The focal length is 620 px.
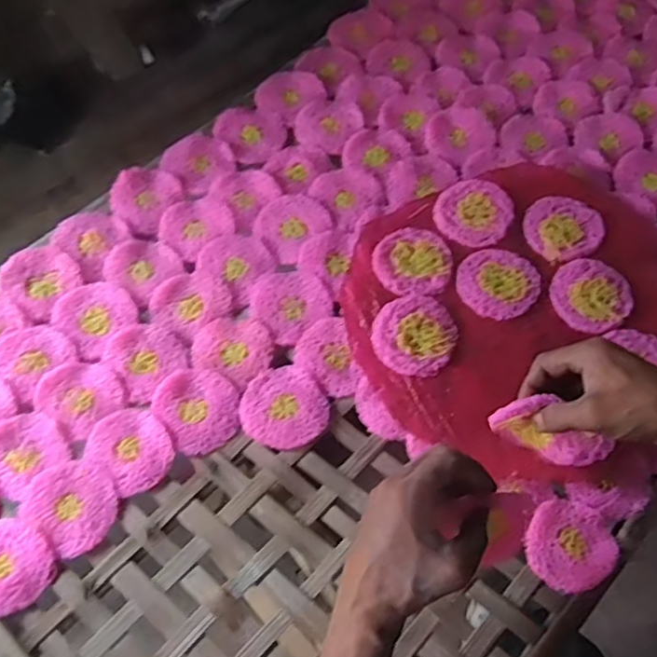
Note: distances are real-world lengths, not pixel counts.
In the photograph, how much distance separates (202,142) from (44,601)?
19.41 inches

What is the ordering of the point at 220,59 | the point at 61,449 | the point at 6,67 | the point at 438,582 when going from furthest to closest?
the point at 220,59
the point at 6,67
the point at 61,449
the point at 438,582

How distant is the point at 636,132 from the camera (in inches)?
27.84

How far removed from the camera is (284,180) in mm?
687

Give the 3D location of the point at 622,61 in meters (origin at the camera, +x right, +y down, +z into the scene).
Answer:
(0.352, -0.309, 0.759)

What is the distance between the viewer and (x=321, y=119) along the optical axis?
2.401 ft

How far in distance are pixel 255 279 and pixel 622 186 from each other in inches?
16.09

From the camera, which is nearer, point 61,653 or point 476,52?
point 61,653

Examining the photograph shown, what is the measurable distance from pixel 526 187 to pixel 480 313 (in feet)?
0.547

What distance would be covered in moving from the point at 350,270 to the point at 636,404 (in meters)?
0.304

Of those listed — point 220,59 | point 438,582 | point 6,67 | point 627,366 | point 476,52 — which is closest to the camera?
point 438,582

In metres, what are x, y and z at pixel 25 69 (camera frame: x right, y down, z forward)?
(-0.392, -0.328, 0.914)

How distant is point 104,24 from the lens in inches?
36.76

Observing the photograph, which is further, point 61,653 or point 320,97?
point 320,97

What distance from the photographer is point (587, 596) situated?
468 mm

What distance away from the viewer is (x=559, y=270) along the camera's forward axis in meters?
0.616

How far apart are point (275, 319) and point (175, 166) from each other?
0.725 ft

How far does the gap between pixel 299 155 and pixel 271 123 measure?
0.059 metres

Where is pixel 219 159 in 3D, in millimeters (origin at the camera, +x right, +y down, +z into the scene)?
(-113, -173, 714)

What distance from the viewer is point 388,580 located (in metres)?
0.374

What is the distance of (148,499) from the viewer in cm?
53.2

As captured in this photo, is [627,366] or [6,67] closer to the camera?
[627,366]

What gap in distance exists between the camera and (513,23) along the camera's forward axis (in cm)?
80.8
